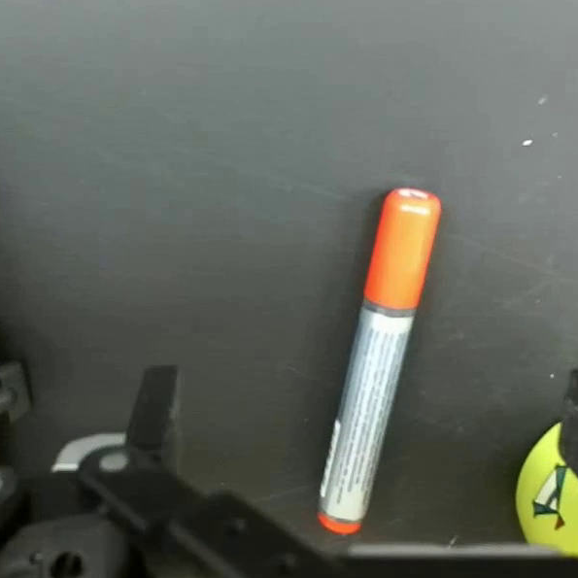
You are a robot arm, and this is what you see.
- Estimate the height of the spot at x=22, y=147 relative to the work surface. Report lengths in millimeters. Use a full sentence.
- Measured up from the work surface, the spot at x=22, y=147 is at 0 mm.
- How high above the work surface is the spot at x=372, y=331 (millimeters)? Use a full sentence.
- Relative to the work surface, the height of the spot at x=372, y=331 is 15 mm.
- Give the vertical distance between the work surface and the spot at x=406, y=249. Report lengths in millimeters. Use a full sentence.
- Relative to the work surface, the height of the spot at x=406, y=249 is 15 mm.
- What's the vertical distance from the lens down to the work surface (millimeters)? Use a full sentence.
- The lens's height over the work surface is 235 mm.
